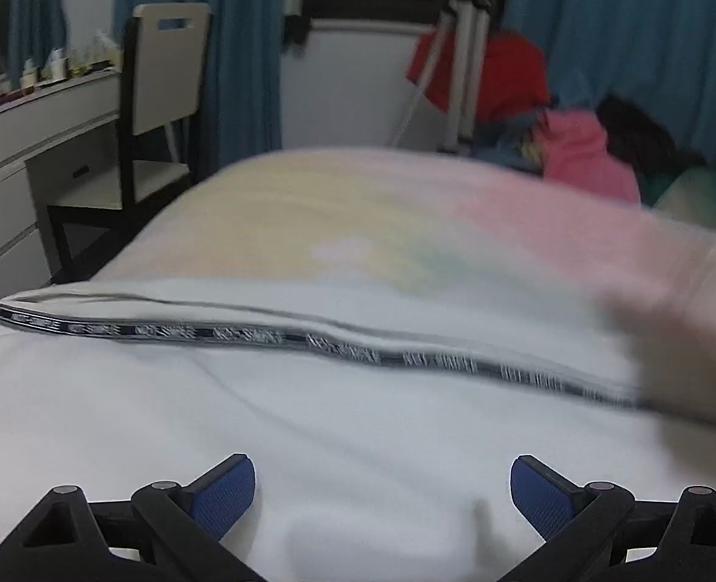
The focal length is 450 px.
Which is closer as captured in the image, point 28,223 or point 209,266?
point 209,266

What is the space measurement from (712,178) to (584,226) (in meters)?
0.98

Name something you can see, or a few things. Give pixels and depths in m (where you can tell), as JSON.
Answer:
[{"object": "white garment", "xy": [271, 410]}, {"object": "tripod", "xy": [465, 64], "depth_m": 1.023}]

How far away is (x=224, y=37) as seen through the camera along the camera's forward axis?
5.142 feet

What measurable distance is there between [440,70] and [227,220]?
3.388 ft

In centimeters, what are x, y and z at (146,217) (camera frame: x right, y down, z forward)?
(-64.5, -24.1, 127.6)

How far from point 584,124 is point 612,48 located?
378 millimetres

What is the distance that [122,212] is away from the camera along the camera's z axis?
118.4 centimetres

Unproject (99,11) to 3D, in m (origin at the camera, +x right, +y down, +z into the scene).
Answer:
(-1.180, -1.318, 1.529)

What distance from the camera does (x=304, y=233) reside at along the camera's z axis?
0.42 metres

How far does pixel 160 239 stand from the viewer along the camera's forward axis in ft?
1.44

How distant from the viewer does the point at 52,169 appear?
1.37 m

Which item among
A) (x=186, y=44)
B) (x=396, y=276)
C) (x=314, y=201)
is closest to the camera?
(x=396, y=276)

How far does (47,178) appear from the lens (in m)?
1.35

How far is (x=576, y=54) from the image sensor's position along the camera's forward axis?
1.33m

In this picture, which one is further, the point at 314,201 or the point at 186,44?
the point at 186,44

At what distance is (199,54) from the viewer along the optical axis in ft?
4.08

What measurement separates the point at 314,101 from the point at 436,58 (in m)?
0.77
